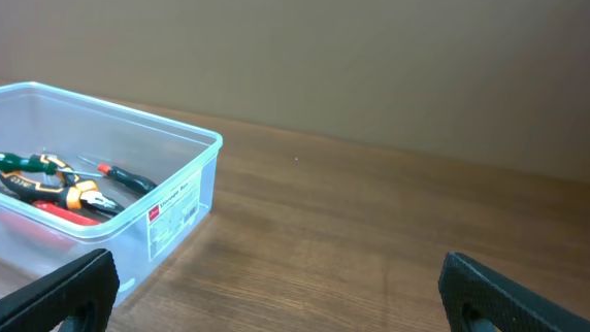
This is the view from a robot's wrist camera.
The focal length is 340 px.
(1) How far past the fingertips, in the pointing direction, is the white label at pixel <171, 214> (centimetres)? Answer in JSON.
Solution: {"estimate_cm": 18}
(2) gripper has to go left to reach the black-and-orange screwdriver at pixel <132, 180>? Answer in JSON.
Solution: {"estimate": true}
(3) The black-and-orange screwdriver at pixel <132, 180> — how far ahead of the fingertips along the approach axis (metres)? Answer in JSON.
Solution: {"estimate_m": 0.28}
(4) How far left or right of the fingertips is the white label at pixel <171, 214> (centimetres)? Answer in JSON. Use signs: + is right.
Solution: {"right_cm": -10}
